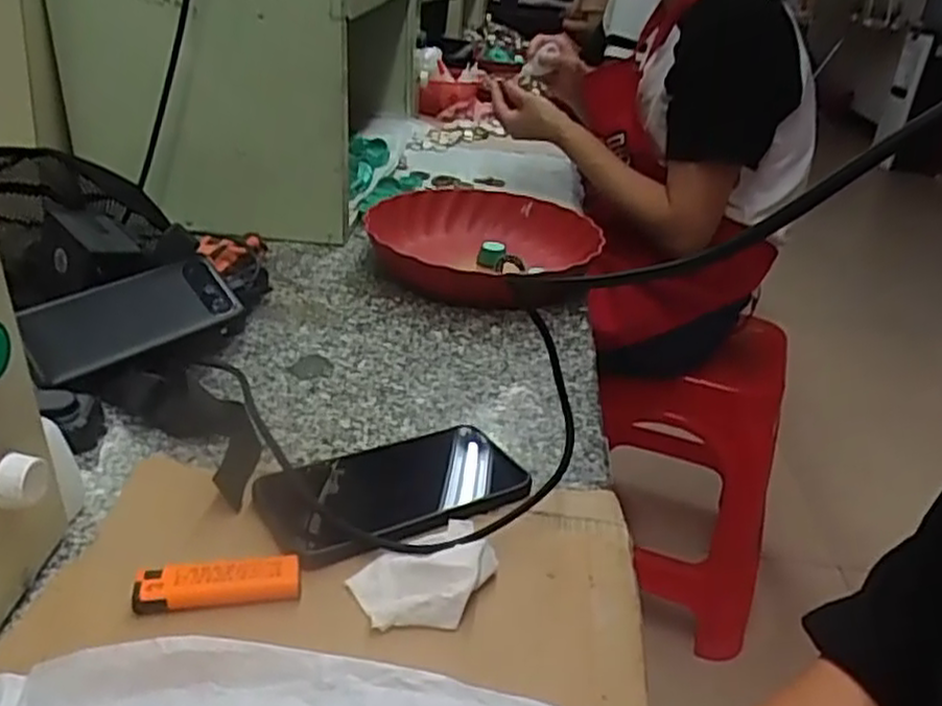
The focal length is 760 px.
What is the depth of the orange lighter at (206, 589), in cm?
39.4
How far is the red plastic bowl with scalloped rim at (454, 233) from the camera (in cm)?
82.2
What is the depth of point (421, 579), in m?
0.40
